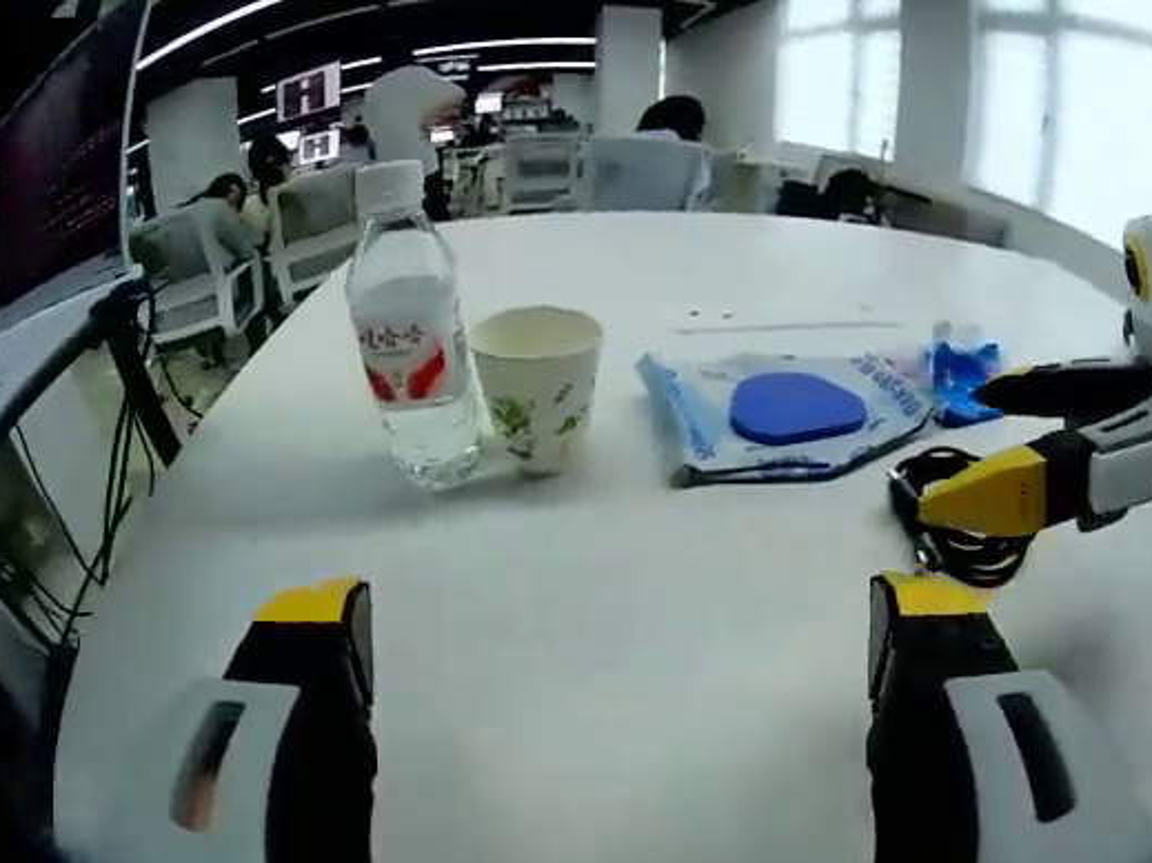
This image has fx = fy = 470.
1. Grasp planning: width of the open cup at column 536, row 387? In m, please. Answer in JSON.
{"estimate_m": 0.058}
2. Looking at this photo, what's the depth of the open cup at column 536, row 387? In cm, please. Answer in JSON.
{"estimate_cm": 23.0}
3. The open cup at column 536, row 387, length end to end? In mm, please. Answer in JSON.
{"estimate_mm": 97}
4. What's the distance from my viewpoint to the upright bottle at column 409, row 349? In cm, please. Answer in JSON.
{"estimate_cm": 20.4}
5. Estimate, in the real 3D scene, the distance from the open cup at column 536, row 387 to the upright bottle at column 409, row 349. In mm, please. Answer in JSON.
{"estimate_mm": 65}
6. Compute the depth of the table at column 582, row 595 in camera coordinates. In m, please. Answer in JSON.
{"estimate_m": 0.200}
